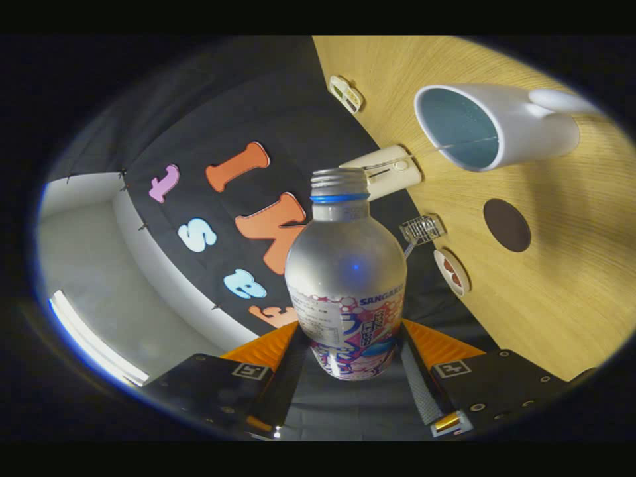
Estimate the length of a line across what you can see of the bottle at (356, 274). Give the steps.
Actual size ≈ 6.1 cm
Edges: (286, 266), (405, 280)
Size in the image = sqrt((405 - 286)^2 + (280 - 266)^2) = 120 px
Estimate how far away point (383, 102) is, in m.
0.326
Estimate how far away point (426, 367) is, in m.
0.083
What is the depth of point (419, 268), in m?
1.079
